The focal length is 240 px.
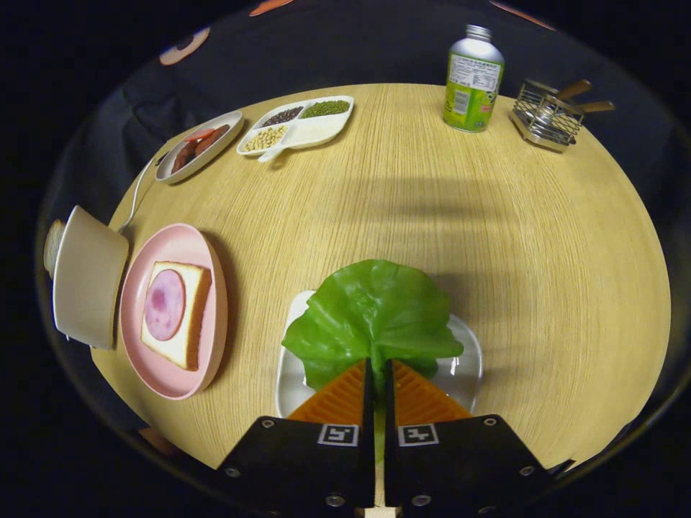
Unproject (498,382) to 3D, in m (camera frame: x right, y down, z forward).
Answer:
(0.111, 0.107, 0.126)

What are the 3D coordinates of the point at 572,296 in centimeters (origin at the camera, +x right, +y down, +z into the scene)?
(19.6, 3.6, 13.2)

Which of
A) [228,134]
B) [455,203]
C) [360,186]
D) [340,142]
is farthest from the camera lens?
[228,134]

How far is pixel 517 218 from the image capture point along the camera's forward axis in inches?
6.74

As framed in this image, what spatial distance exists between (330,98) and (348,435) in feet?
1.400

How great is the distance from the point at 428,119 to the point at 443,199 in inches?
6.08

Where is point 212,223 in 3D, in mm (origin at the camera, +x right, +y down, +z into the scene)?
(-164, -50, 253)

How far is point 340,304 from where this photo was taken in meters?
0.150

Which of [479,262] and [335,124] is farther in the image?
[335,124]

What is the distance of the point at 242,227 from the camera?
23.6 centimetres

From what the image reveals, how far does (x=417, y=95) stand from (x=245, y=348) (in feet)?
1.450

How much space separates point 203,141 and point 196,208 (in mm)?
194

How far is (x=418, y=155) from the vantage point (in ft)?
0.715

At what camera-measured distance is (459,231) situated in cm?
18.1

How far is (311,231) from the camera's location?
213 mm

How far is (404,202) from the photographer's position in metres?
0.202

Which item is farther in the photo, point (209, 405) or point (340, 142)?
point (340, 142)

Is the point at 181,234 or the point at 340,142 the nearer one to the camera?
the point at 181,234

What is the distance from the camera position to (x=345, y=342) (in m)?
0.141

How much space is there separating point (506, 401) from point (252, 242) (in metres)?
0.279

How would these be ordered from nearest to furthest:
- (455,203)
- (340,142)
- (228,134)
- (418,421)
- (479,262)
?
(418,421), (479,262), (455,203), (340,142), (228,134)

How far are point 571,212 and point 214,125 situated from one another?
2.078 ft

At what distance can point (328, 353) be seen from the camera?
142 mm
